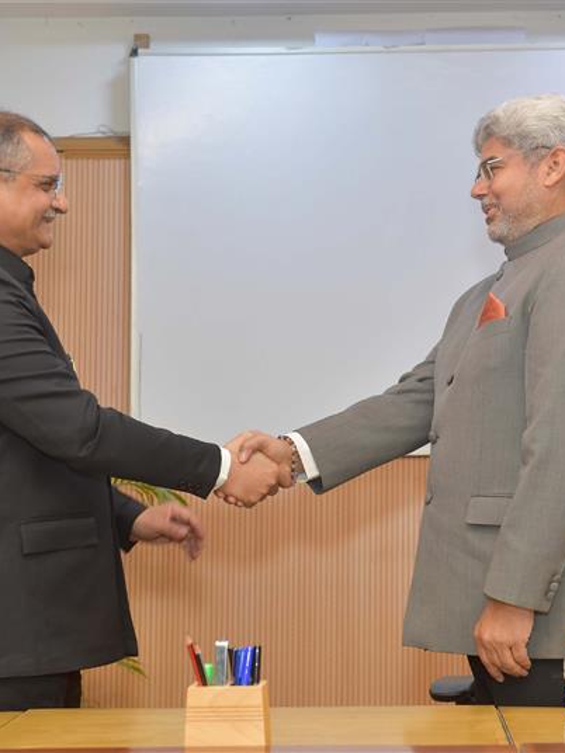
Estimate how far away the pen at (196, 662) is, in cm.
186.3
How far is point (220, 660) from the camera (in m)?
1.90
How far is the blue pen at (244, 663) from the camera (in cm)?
187.1
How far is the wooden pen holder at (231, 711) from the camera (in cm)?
184.7
